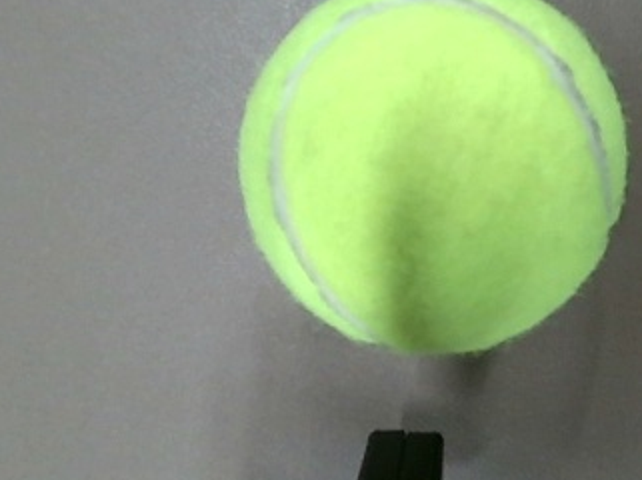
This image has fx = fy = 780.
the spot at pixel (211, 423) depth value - 185 mm
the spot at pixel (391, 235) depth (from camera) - 117 mm
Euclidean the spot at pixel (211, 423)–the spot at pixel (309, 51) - 99 mm
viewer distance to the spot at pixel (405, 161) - 113 mm
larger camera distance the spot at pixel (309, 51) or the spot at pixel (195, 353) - the spot at pixel (195, 353)
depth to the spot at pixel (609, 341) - 163 mm
